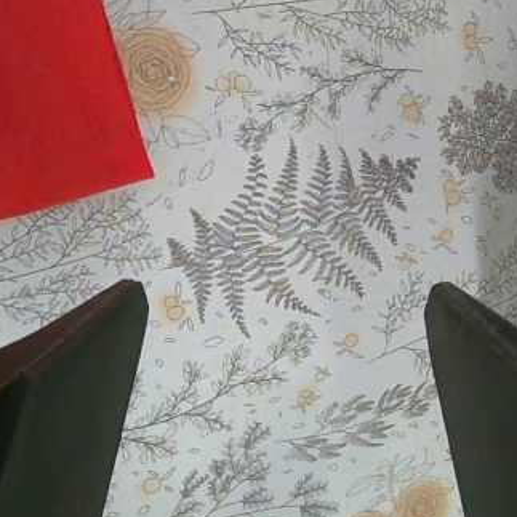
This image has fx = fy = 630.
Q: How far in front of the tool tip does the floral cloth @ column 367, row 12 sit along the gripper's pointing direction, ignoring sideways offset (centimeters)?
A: The floral cloth @ column 367, row 12: 23.3 cm.
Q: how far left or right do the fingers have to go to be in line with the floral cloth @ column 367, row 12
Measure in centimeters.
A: I'd say 4.4 cm to the right.
